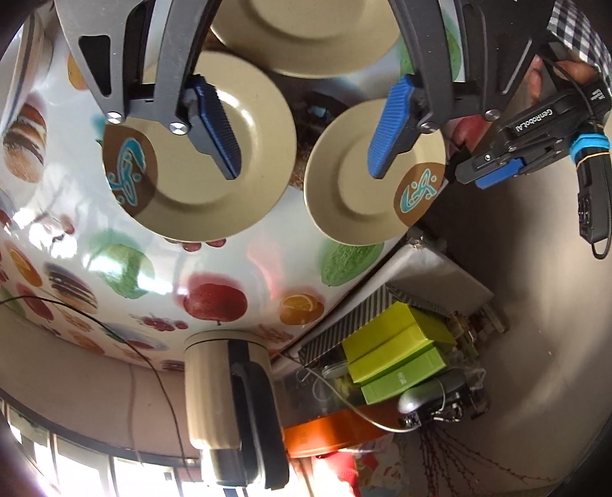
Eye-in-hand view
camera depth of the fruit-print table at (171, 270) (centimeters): 22.1
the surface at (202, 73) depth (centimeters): 11.1
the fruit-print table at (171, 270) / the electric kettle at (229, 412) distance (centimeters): 18.8
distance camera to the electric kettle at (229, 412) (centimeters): 22.0
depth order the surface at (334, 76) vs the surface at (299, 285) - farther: surface at (299, 285)
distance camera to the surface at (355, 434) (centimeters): 31.3
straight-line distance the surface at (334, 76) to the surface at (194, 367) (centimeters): 37.0
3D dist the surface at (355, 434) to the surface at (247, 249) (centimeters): 39.3
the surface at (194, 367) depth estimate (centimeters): 26.9
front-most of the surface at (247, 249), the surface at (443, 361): surface at (247, 249)
